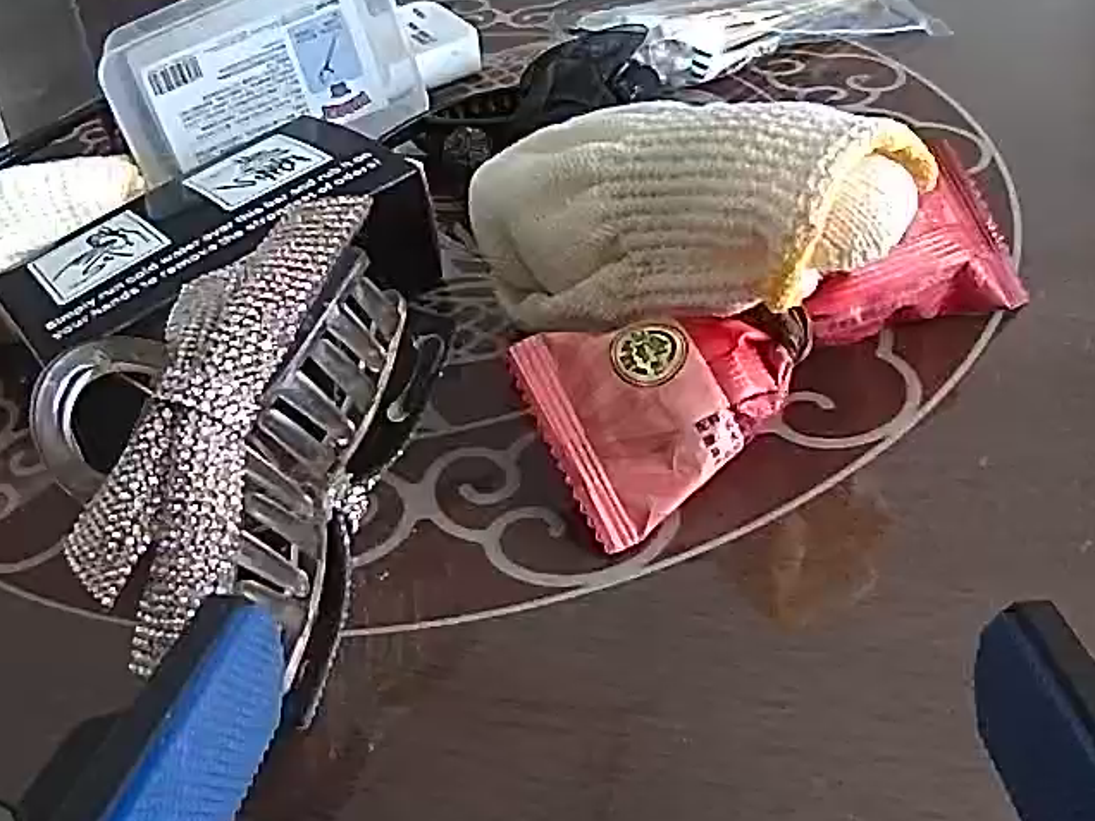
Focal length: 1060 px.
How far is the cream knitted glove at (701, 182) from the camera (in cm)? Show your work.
Real size: about 4.2 cm
Edge pixels: (692, 103), (716, 315)
Apparent size = sqrt((716 - 692)^2 + (315 - 103)^2) = 213 px
Depth = focal length * real size / apparent size = 1060 * 4.2 / 213 = 20.9 cm
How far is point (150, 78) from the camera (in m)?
0.28
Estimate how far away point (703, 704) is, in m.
0.16
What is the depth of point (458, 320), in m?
0.25
